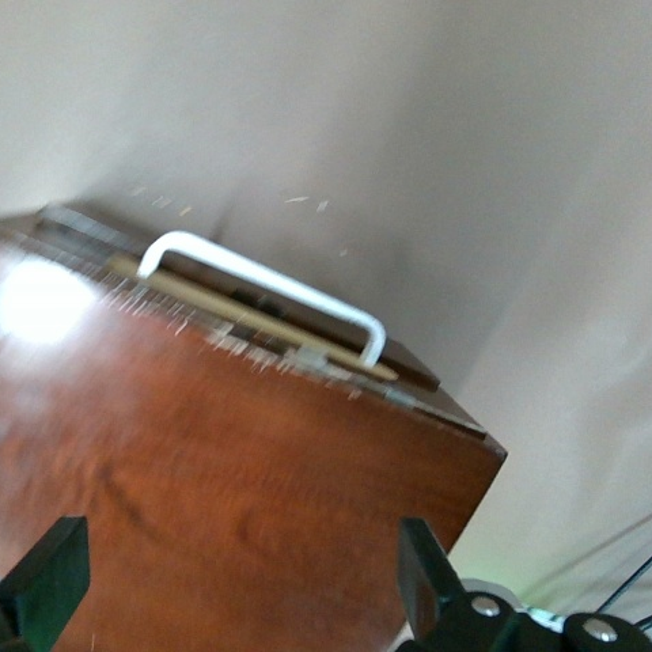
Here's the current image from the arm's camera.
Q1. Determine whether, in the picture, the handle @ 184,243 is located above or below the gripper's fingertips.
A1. above

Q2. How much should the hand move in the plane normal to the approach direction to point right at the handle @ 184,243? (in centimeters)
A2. left: 4.7 cm and up: 10.2 cm

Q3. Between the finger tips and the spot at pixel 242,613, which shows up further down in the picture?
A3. the spot at pixel 242,613

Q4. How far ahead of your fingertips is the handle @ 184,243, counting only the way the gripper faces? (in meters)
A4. 0.169 m

